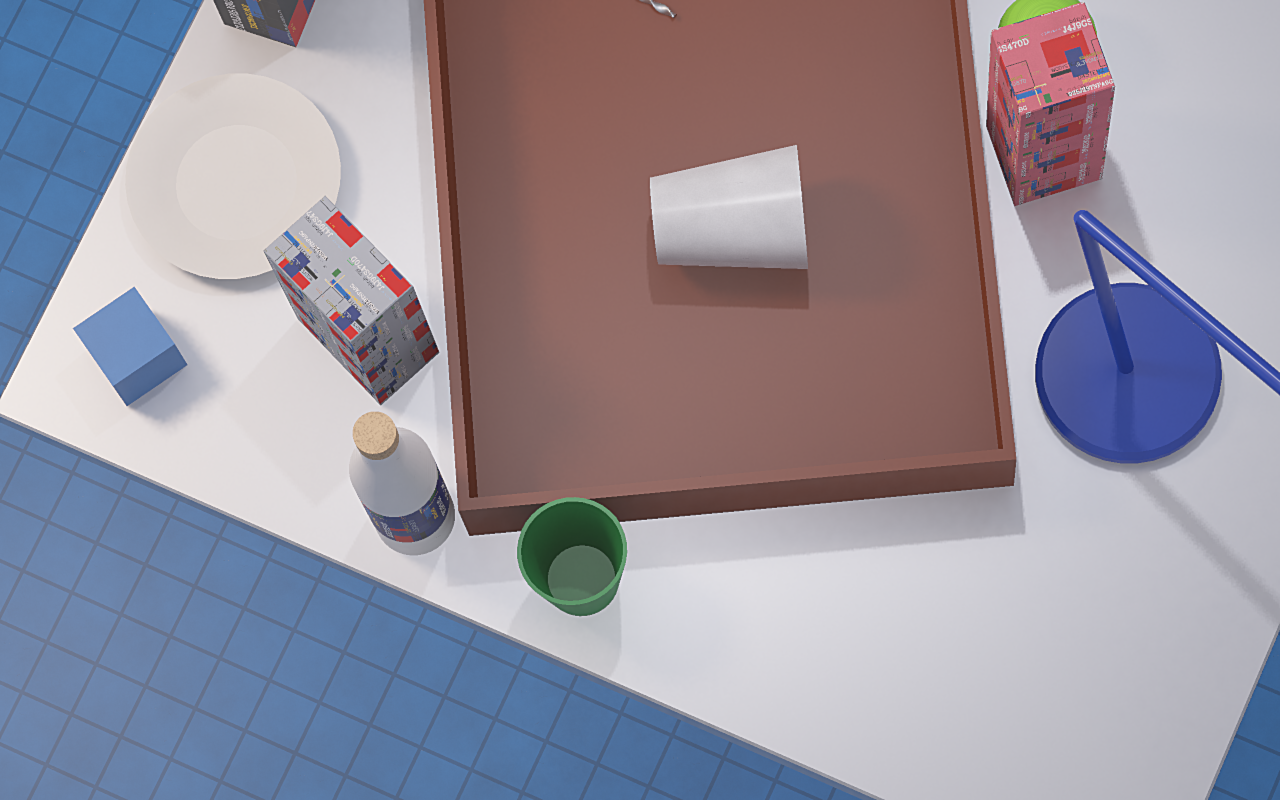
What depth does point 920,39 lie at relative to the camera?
9.892ft

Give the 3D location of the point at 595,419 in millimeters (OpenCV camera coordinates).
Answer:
(-33, 14, 2950)

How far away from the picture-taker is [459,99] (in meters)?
3.026

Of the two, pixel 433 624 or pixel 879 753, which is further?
pixel 433 624

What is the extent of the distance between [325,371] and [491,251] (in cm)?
15.3

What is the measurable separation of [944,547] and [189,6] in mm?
1323

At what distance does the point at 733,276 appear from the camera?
2974 mm

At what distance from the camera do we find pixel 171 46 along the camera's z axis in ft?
12.897

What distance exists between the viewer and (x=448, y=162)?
295.6 centimetres

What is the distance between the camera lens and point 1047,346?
9.604 ft

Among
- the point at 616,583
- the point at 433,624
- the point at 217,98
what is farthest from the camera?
the point at 433,624

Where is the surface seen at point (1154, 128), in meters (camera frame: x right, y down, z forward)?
(0.384, -0.203, 2.987)

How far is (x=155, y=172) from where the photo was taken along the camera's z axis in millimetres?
3017

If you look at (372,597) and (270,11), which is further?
(372,597)

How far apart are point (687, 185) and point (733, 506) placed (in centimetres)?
23.6

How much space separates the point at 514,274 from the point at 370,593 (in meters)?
0.844

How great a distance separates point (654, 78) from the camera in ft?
9.910

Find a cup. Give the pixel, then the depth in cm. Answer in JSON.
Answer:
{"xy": [573, 555], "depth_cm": 292.2}
